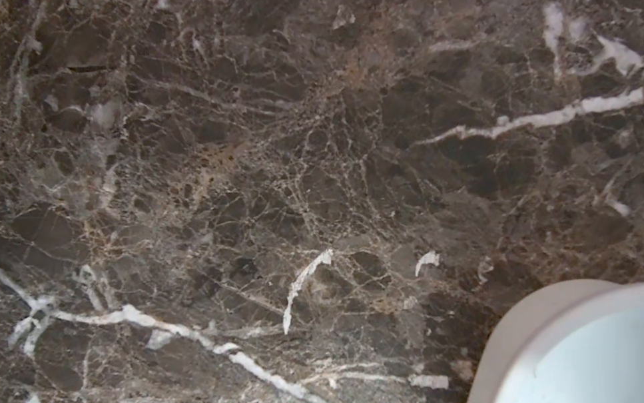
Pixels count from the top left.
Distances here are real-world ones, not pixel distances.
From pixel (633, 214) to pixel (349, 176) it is 12 cm.
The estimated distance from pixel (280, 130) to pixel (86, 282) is 11 cm.
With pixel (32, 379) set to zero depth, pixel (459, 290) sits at -3 cm.
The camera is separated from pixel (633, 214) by 18 cm.
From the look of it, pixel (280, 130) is 20 cm from the camera.
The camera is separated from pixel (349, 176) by 19 cm.
